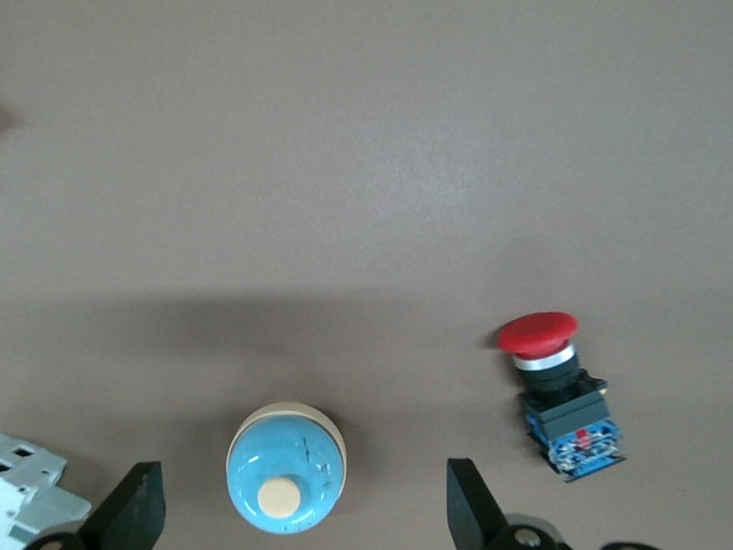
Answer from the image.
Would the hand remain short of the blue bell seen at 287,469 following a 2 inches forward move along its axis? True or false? True
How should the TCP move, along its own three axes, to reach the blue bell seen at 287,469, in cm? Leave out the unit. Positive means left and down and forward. (+1.1, +3.1, +6.1)
